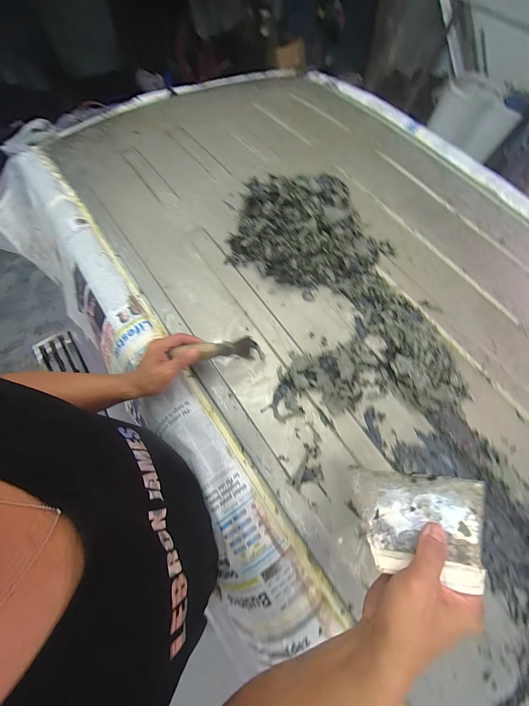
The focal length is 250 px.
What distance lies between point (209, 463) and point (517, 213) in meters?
1.006

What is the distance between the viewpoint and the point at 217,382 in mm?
463

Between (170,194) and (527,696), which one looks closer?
(527,696)

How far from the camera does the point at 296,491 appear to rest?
403 mm

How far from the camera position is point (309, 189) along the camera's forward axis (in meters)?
0.517

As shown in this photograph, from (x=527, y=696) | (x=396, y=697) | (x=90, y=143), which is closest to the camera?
(x=396, y=697)

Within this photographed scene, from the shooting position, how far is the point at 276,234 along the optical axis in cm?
53.8

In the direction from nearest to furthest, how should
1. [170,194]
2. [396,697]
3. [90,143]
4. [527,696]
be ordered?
[396,697] → [527,696] → [170,194] → [90,143]

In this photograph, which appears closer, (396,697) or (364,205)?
(396,697)

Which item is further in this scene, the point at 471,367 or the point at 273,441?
the point at 471,367

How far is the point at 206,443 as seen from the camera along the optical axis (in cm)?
42.6

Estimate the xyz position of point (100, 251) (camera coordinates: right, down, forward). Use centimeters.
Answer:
(-37.8, -23.2, 57.3)

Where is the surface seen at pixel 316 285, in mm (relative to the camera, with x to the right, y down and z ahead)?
(108, -142, 523)

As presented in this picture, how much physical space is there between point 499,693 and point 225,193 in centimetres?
97.5

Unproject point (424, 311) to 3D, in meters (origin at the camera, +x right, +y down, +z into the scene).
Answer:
(0.331, -0.085, 0.517)

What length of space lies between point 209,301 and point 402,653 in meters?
0.528

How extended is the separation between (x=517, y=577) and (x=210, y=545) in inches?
18.99

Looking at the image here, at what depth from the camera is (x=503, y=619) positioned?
35.0 centimetres

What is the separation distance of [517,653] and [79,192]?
1.243 metres

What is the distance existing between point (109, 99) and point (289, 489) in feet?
9.232

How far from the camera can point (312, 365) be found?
43.9cm

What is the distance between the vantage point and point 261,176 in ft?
2.383

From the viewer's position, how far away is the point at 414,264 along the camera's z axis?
1.884 feet
